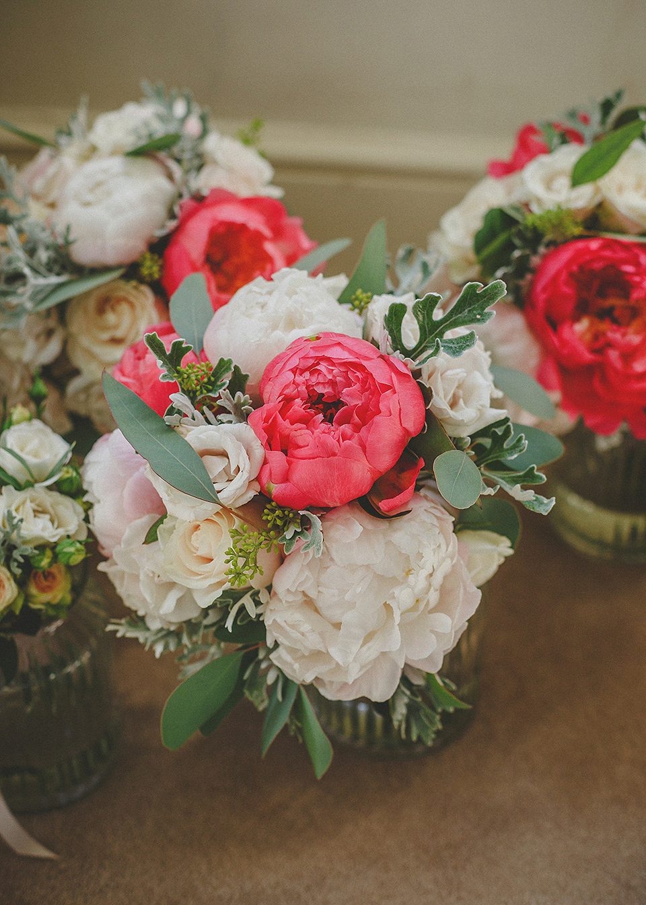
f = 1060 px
Prompt: How long is the green leaf at (158, 442) in reality?
(a) 8.6 centimeters
(b) 17.0 centimeters
Response: a

Prompt: Would you mind estimating how wide the floral bouquet at (313, 495) is?
(a) 6.5 centimeters
(b) 13.4 centimeters
(c) 27.8 centimeters
Response: c

Prompt: Find the distance between the floral bouquet at (313, 495) and the camera.
(a) 52.6 centimeters
(b) 26.6 centimeters
(c) 13.4 centimeters
(d) 104.0 centimeters
Response: a

Prompt: need width of the coral pink peony at (332, 420)
(a) 2.2 centimeters
(b) 4.5 centimeters
(c) 9.0 centimeters
Response: c

Prompt: From where this photo was taken, how far away is the ribbed glass jar at (377, 717)?
(a) 330.2 centimeters
(b) 154.5 centimeters
(c) 72.3 centimeters
Response: c

Prompt: how far is it the floral bouquet at (313, 495) to the ribbed glass jar at (377, 717)
(a) 25.7 centimeters
(b) 39.3 centimeters
Response: a

